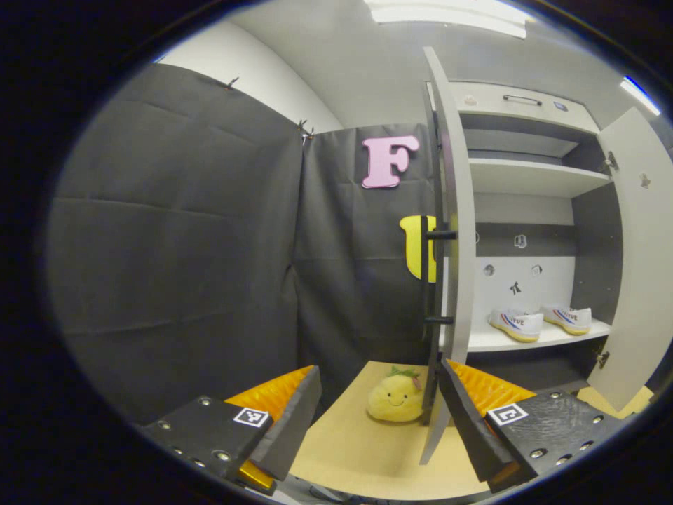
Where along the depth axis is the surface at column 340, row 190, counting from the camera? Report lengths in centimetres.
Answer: 107.7 centimetres.
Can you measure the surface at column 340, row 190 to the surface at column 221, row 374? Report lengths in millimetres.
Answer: roughly 1060 millimetres
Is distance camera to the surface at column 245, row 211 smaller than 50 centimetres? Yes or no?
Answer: No
